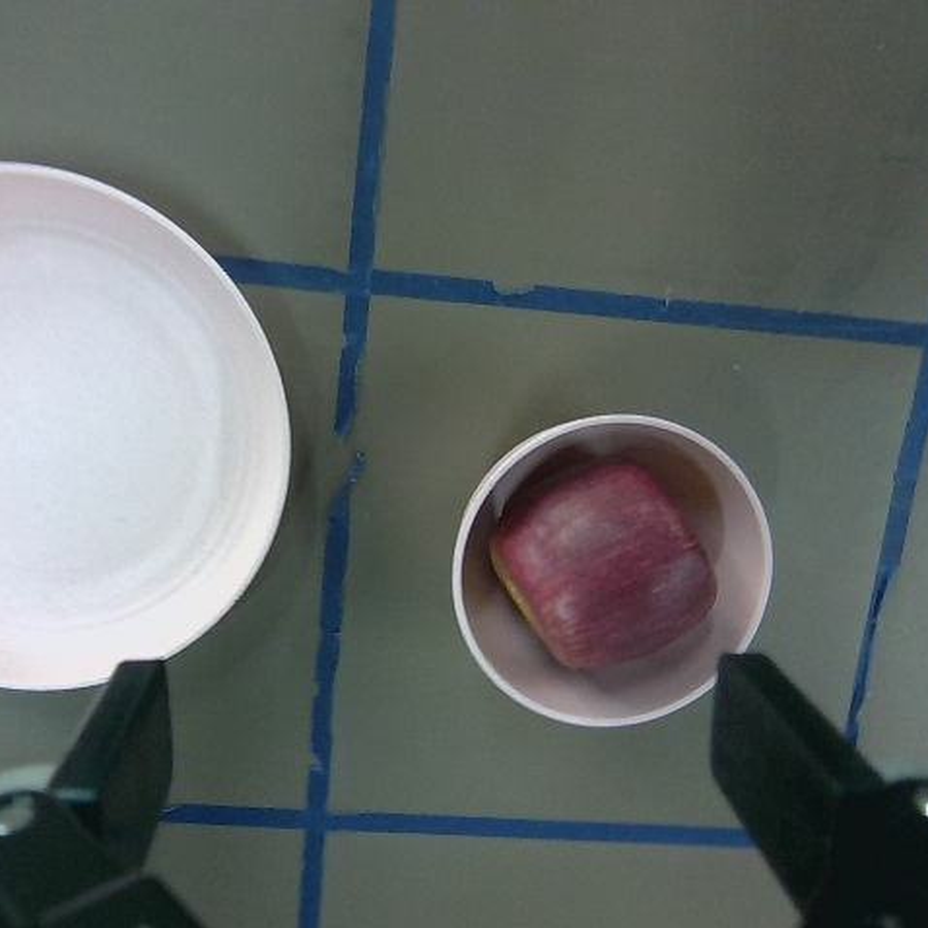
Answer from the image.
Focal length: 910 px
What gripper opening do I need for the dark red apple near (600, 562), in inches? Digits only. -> 2.6
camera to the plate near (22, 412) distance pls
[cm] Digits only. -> 35.9
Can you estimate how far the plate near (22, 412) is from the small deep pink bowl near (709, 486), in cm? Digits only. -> 26.8
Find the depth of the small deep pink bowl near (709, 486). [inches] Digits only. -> 13.5
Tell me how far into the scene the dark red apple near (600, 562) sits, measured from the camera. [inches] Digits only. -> 12.5
